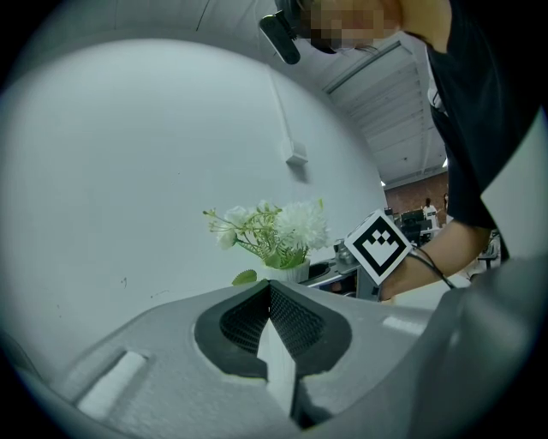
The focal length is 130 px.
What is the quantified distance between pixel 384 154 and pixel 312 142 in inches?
67.33

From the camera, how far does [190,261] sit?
0.236m

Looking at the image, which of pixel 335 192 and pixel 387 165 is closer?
pixel 335 192

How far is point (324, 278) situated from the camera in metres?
0.148

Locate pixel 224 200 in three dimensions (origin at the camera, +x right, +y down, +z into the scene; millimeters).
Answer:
(-123, -48, 306)

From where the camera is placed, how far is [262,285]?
98mm

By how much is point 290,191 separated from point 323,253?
0.882ft

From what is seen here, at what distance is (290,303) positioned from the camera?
76mm

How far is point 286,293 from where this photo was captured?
84 mm

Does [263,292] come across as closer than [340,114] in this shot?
Yes

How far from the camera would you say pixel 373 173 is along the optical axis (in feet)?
3.474

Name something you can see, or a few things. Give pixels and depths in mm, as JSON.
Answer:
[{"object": "flowers", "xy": [274, 226], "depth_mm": 142}]

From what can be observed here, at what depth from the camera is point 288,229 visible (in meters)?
0.131

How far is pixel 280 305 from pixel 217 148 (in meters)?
0.383

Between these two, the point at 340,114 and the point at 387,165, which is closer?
the point at 340,114

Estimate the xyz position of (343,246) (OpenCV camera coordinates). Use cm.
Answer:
(10.8, 4.2, 18.5)

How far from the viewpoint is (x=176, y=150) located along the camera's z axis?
252 millimetres

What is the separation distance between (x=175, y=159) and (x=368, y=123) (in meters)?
1.886
